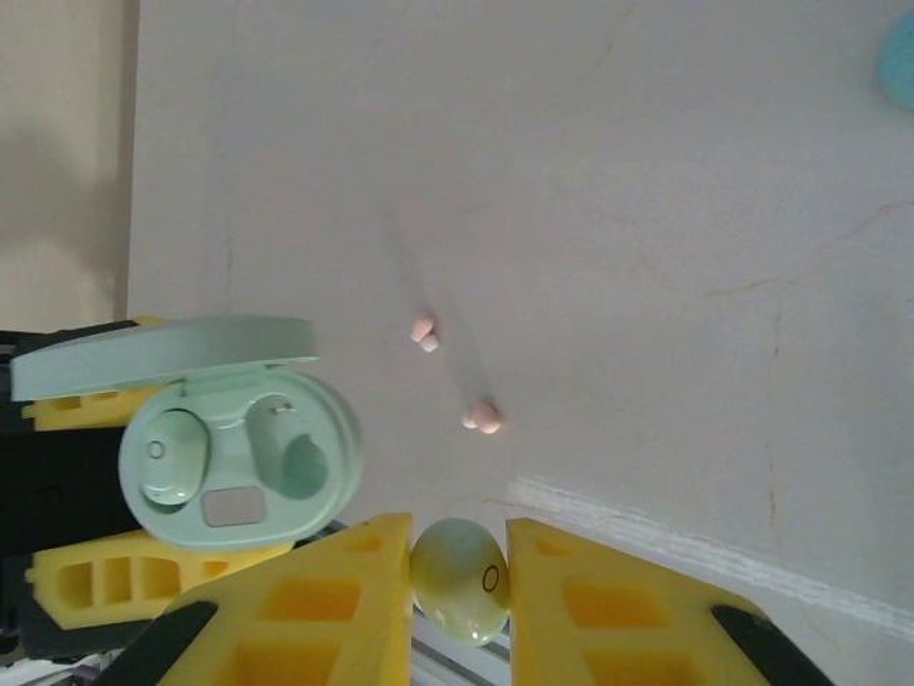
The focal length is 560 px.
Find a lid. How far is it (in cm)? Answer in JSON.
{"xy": [137, 356], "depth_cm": 9.7}
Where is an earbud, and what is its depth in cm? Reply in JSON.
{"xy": [176, 446], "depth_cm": 12.4}
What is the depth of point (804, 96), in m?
0.26
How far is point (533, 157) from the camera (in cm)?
34.5
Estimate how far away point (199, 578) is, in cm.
13.2
